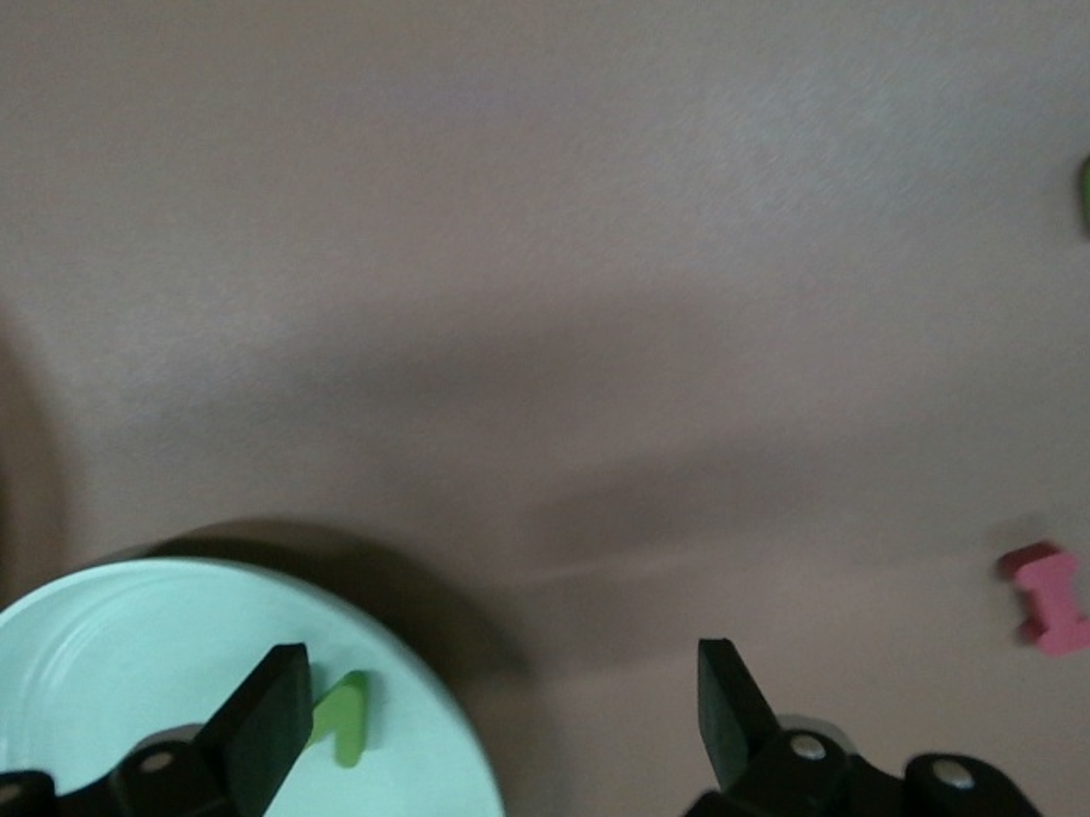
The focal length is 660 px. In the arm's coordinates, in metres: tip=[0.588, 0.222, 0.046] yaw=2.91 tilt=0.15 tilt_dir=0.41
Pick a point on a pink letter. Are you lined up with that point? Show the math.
Pink letter: at (1043, 596)
Spot straight below the gripper: (532, 561)
Error right in the image ≈ 0.153 m
Error up in the image ≈ -0.004 m
Image right, in the arm's axes = (cos(yaw), sin(yaw)) = (cos(2.91), sin(2.91)) = (-0.973, 0.230)
Image up, in the arm's axes = (-sin(yaw), cos(yaw)) = (-0.230, -0.973)
Move = error right × image right + error up × image up = 0.153 × (-0.973, 0.230) + (-0.004) × (-0.230, -0.973) = (-0.148, 0.039) m
Target = tip + move = (0.588, 0.222) + (-0.148, 0.039) = (0.440, 0.261) m
Length of the move = √((-0.148)² + 0.039²) = 0.153 m
Lined up (within 0.02 m)? 0.153 ≥ 0.02, so no
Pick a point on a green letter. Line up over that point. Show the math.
Green letter: at (344, 717)
Spot straight below the gripper: (532, 561)
Error right in the image ≈ -0.063 m
Error up in the image ≈ -0.054 m
Image right, in the arm's axes = (cos(yaw), sin(yaw)) = (cos(2.91), sin(2.91)) = (-0.973, 0.230)
Image up, in the arm's axes = (-sin(yaw), cos(yaw)) = (-0.230, -0.973)
Move = error right × image right + error up × image up = -0.063 × (-0.973, 0.230) + (-0.054) × (-0.230, -0.973) = (0.074, 0.038) m
Target = tip + move = (0.588, 0.222) + (0.074, 0.038) = (0.662, 0.260) m
Length of the move = √(0.074² + 0.038²) = 0.083 m
Already lined up (within 0.02 m)? 0.083 ≥ 0.02, so no
